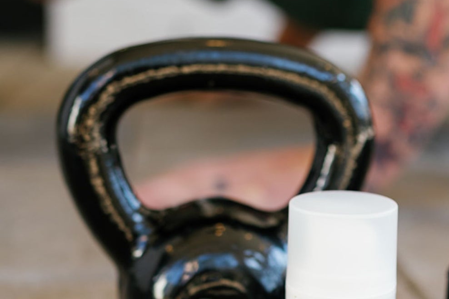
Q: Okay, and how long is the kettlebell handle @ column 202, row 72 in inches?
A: 5.7 inches.
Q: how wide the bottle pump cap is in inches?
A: 1.7 inches.
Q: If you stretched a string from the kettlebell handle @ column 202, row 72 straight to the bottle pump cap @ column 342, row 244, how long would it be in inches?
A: 4.6 inches.
